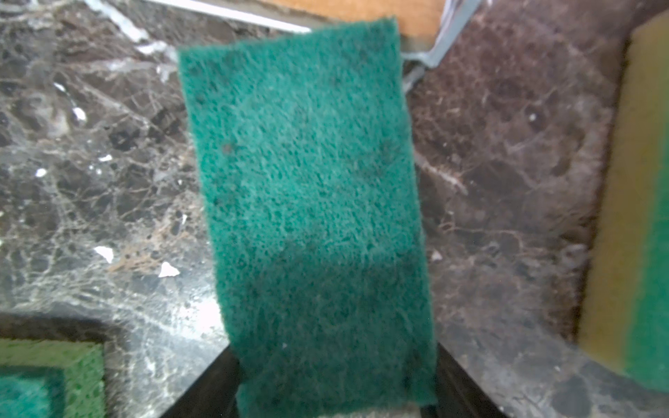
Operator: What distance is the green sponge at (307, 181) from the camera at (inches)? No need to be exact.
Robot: 3 inches
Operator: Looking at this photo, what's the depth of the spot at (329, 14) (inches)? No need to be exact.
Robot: 3 inches
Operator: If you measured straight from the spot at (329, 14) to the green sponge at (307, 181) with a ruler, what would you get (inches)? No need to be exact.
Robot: 2 inches
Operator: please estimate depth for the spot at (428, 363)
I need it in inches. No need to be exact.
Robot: 3 inches
